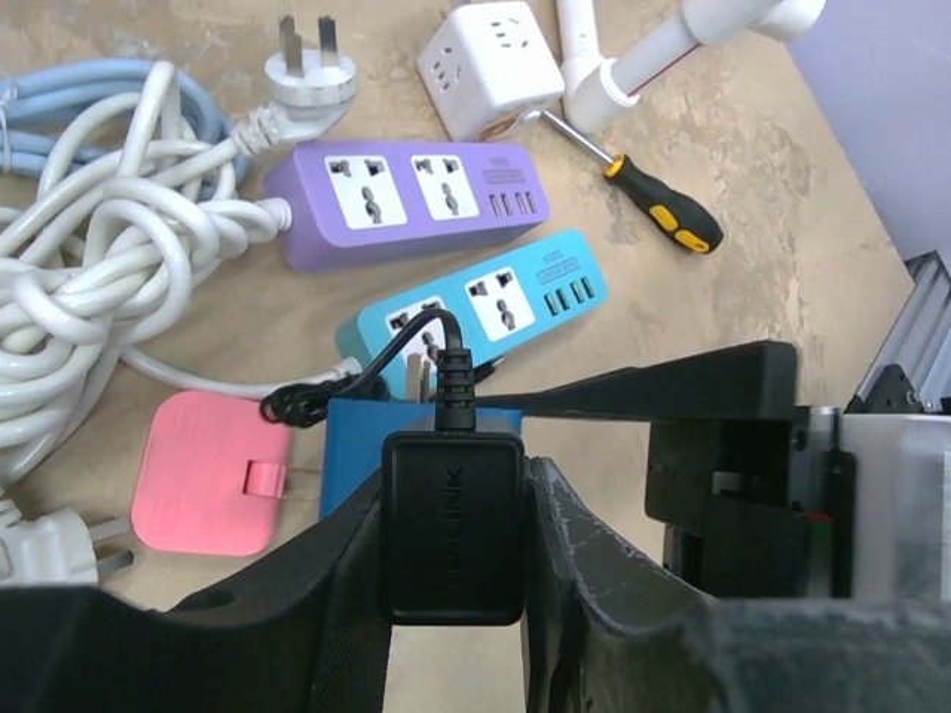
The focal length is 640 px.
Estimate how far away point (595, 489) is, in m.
0.389
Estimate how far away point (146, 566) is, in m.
0.255
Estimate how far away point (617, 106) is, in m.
0.403
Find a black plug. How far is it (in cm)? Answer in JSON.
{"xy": [452, 535], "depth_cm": 11.9}
